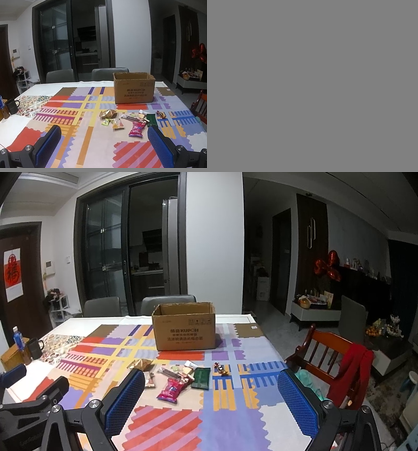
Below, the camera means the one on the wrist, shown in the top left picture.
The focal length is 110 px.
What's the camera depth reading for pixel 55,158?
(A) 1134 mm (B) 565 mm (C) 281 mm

C

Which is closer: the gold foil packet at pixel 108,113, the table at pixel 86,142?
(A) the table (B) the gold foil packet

A

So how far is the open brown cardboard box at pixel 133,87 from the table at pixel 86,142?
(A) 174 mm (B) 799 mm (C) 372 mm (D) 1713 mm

C

